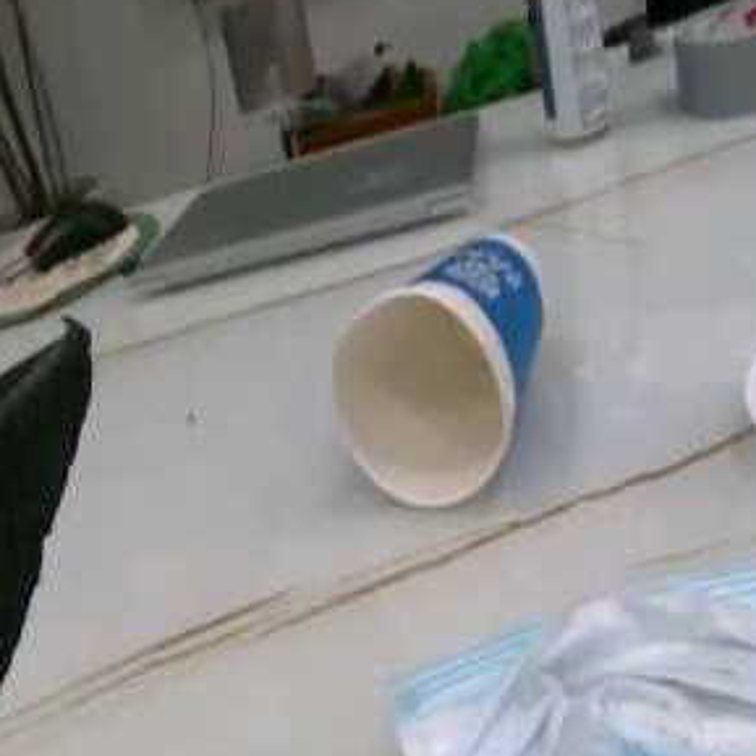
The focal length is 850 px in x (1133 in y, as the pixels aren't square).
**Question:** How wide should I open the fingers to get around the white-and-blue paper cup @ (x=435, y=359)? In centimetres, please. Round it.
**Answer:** 9 centimetres.

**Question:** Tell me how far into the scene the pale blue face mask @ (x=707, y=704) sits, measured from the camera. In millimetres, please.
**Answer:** 288 millimetres.

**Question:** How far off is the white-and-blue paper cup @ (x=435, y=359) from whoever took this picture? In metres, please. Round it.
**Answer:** 0.41 metres.

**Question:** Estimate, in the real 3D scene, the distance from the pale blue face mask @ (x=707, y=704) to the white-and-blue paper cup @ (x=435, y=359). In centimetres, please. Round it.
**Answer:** 17 centimetres.

